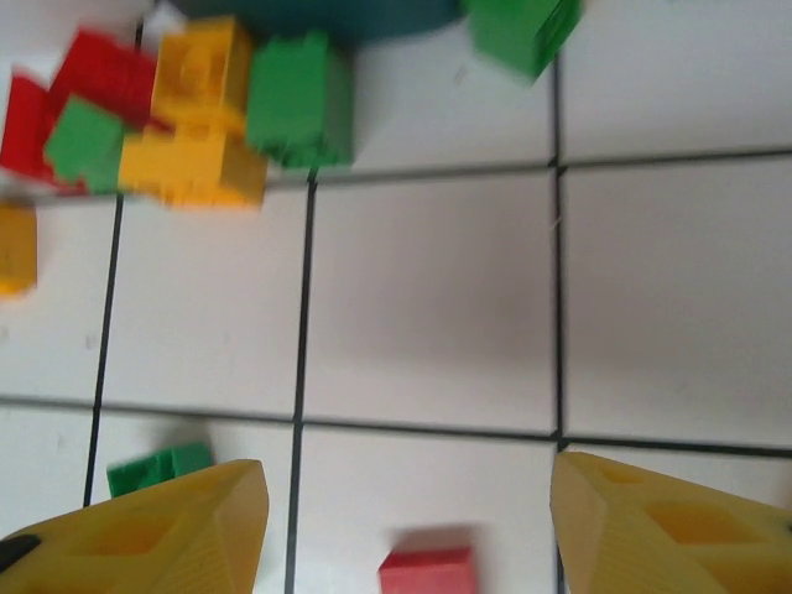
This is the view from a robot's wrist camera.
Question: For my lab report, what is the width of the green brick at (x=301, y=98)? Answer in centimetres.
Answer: 4.2 centimetres

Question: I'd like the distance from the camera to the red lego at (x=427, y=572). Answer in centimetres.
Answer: 16.2 centimetres

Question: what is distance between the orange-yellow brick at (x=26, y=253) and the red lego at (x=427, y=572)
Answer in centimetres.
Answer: 23.4 centimetres

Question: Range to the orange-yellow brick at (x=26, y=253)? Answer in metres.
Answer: 0.236 metres

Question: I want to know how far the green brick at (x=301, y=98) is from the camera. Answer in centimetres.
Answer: 17.9 centimetres

